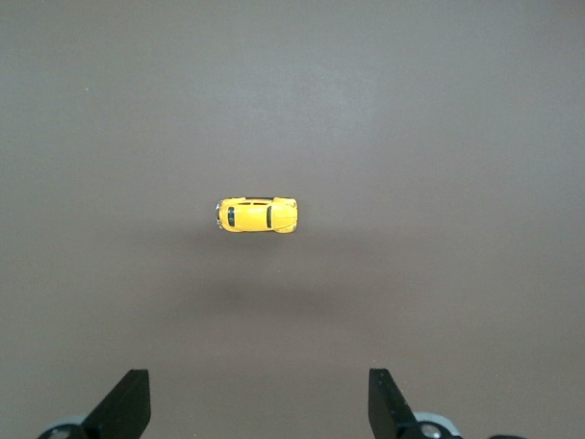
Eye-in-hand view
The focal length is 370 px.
How far above or below the gripper's pointing line does the yellow beetle car sit in the in-hand camera?
A) down by 6.1 centimeters
B) up by 6.1 centimeters
Answer: B
Sideways move to line up with the yellow beetle car, please.
A) left by 4.8 centimeters
B) right by 4.8 centimeters
Answer: A
Distance from the jaw tips to the yellow beetle car along the approach axis?
A) 32.7 centimeters
B) 18.4 centimeters
Answer: A
